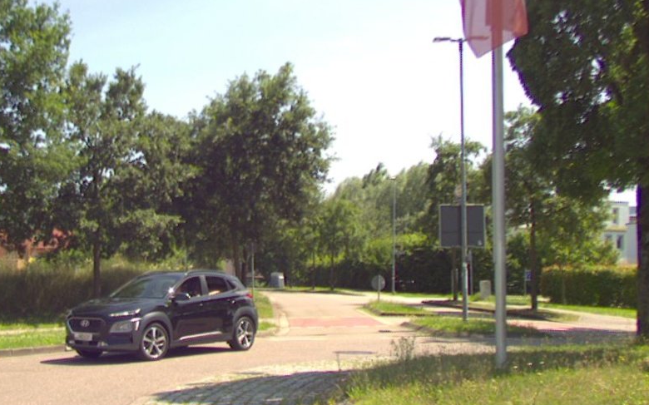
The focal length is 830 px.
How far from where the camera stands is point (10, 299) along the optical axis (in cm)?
2857

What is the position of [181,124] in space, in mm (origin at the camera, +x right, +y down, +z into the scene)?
(-5435, -2930, 31737)

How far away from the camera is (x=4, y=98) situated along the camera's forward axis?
24695 mm

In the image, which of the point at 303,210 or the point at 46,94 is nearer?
the point at 46,94

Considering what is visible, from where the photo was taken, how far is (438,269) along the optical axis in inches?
2549

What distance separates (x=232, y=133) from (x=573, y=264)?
2120cm

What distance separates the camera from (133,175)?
2779 centimetres

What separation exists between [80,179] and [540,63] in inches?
809

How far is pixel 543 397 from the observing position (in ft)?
25.2

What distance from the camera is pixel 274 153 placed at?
32.2 meters

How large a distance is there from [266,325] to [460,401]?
9.24 metres

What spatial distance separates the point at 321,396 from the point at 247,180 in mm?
23066

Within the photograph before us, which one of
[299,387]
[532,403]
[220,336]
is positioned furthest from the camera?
[220,336]

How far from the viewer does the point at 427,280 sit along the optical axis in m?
64.9

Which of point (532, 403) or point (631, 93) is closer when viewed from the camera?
point (532, 403)

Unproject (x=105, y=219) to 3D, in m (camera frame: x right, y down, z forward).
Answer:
(-7.60, 0.54, 28.30)

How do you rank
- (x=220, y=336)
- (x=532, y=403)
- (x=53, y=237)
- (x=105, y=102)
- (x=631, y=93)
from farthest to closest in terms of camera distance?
1. (x=105, y=102)
2. (x=53, y=237)
3. (x=220, y=336)
4. (x=631, y=93)
5. (x=532, y=403)

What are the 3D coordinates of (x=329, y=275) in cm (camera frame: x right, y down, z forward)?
(33, 684, 8181)

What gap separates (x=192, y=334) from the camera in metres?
14.5

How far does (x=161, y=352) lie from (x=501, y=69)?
715 cm

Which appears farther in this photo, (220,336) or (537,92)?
(220,336)

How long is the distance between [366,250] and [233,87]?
4185cm

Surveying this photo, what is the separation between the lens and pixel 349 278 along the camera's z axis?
78.2 m
